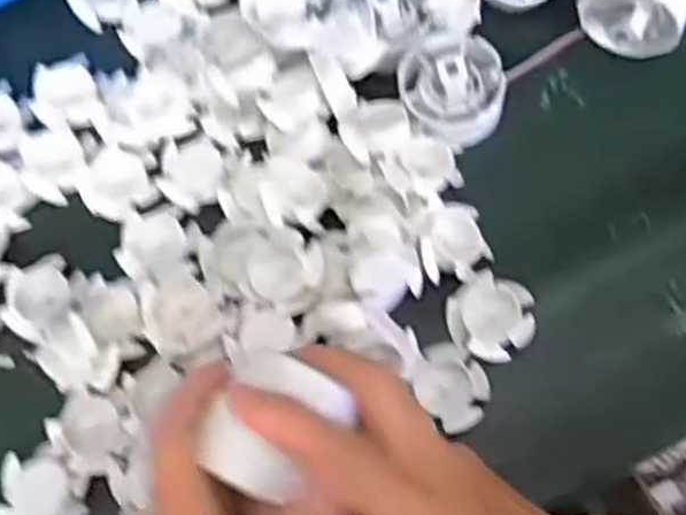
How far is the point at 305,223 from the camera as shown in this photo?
16.47 inches

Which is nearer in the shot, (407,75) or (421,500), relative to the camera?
(421,500)

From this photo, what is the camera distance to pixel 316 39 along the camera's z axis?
16.70 inches

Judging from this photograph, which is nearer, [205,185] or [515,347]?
[515,347]

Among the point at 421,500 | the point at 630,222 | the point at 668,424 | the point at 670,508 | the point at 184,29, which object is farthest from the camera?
the point at 670,508

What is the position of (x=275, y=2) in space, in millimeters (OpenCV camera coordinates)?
(-35, -133, 455)

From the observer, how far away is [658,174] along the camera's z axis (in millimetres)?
509

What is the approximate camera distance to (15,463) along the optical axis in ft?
1.32

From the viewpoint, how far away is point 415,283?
0.41 meters

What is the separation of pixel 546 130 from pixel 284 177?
0.14 m

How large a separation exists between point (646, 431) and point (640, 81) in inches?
8.75

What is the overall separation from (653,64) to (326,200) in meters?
0.22

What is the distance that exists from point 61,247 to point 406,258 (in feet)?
0.58

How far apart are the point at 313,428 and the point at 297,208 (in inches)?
5.92

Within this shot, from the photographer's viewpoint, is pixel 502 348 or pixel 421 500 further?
pixel 502 348

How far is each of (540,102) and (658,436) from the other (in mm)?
186

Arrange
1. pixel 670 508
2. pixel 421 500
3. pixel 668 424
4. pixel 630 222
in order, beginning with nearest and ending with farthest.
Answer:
pixel 421 500
pixel 668 424
pixel 630 222
pixel 670 508

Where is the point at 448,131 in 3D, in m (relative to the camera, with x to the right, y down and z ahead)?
(0.054, -0.064, 0.432)

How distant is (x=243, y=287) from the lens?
0.41 metres

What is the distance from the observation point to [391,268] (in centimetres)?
40.7

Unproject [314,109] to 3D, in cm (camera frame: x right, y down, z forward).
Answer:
(-1.4, -7.4, 43.3)

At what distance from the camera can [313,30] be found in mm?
423

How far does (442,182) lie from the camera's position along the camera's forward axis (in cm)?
42.6
